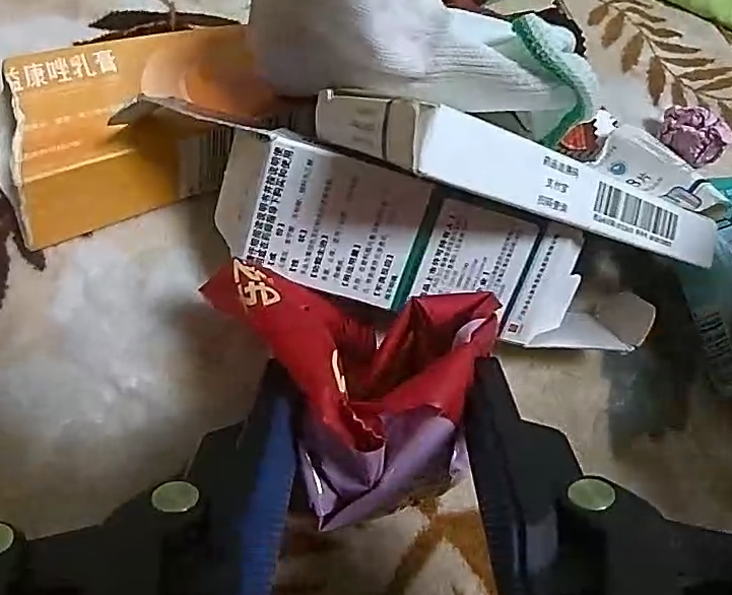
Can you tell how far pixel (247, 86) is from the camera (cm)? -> Depth: 17.7 cm.
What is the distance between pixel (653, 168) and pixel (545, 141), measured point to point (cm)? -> 7.4 cm or so.
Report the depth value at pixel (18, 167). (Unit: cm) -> Pixel (18, 167) sits about 14.1 cm away.
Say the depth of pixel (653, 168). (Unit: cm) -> Estimated at 19.3 cm.
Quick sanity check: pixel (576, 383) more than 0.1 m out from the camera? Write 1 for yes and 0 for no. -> 1
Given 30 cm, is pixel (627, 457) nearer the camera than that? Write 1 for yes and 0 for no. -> 1
